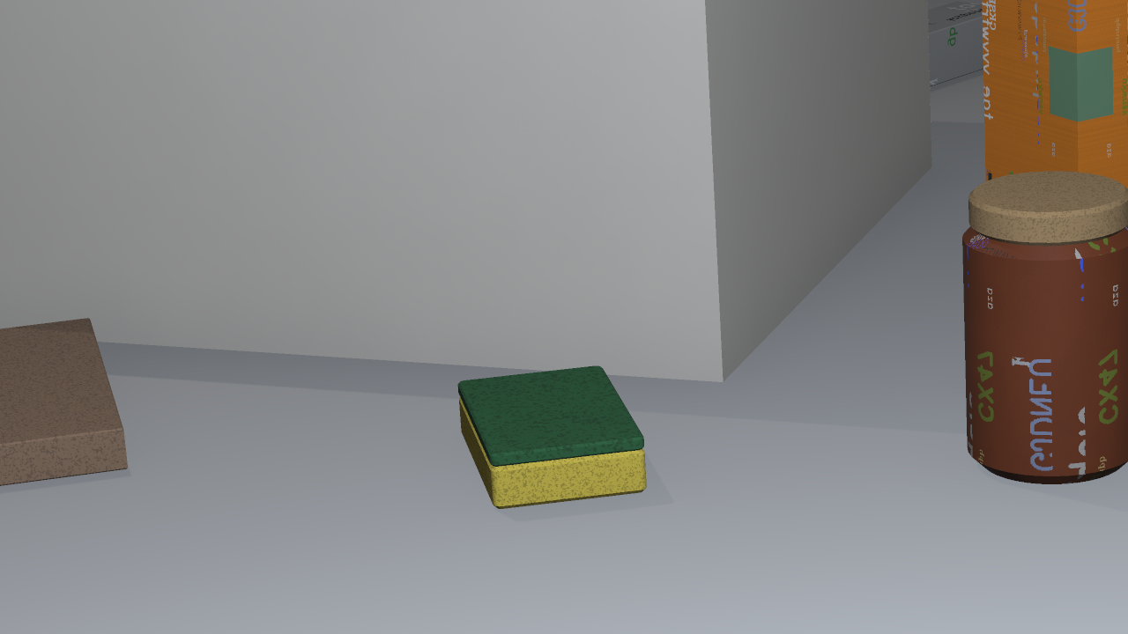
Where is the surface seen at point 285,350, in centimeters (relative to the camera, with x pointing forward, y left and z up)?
(163.1, 14.2, -1.7)

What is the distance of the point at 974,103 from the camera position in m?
2.041

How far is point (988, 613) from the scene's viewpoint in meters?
1.260

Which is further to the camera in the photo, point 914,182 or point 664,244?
point 914,182

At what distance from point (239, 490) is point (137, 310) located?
23.9 centimetres

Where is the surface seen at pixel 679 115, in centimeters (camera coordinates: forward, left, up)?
(151.3, -5.5, 9.6)

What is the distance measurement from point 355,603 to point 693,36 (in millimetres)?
346

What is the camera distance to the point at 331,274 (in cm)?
160.7

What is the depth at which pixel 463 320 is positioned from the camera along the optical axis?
1589 millimetres

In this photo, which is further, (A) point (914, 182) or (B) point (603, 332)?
(A) point (914, 182)

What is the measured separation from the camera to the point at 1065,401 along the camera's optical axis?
1372 millimetres

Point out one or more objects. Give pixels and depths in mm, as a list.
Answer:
- jar [1047,326]: 1362 mm

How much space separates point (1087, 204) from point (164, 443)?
453 mm

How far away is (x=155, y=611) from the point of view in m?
1.314

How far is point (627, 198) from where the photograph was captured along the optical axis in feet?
5.038

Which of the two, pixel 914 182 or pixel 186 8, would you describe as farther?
pixel 914 182

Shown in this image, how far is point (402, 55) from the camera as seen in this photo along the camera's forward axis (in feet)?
5.103

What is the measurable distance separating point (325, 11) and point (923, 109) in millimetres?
455
